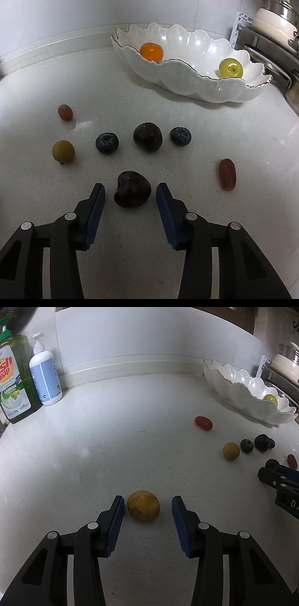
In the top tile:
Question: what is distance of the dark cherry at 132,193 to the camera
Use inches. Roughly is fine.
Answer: The camera is 4 in from the dark cherry at 132,193.

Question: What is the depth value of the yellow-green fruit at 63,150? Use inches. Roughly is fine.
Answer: Roughly 5 in.

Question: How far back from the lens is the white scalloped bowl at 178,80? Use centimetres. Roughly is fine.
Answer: 15 cm or so.

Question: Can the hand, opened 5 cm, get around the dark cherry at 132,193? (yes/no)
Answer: Yes

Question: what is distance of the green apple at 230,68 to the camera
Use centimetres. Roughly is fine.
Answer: Its depth is about 20 cm.

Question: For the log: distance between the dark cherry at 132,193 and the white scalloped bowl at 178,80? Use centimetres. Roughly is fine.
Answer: Straight line: 12 cm.

